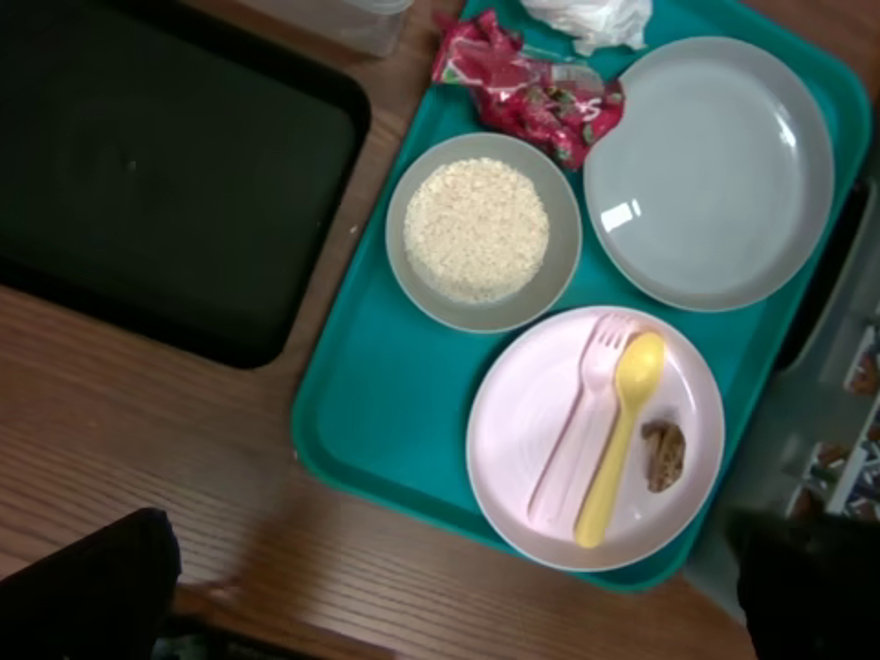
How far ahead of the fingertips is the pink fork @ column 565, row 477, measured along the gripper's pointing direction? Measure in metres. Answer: 0.266 metres along the approach axis.
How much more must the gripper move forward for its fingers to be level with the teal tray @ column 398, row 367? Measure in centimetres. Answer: Roughly 28.3 centimetres ahead of the tips.
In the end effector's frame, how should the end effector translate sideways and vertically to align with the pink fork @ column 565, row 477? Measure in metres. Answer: In gripper coordinates, pointing the fingers straight at the pink fork @ column 565, row 477 calls for a shift of 0.075 metres to the right and 0.208 metres down.
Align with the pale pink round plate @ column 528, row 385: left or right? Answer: My answer: right.
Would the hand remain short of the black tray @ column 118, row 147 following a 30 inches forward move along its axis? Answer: no
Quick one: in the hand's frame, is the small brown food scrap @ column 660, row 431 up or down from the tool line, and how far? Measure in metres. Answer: Shift 0.180 metres down.
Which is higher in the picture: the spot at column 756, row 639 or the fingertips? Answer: The fingertips are higher in the picture.
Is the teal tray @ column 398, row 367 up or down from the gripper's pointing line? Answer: To aim directly at the teal tray @ column 398, row 367, the end effector must shift, in its own frame, down.
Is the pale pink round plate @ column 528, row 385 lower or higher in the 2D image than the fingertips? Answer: In the 2D image, the pale pink round plate @ column 528, row 385 appears higher than the fingertips.
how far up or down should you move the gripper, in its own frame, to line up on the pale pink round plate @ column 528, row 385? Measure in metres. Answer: The gripper should go 0.145 metres down.
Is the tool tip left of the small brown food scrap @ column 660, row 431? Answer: yes
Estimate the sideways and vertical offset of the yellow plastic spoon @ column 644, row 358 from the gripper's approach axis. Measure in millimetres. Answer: Move 129 millimetres to the right and 128 millimetres down.
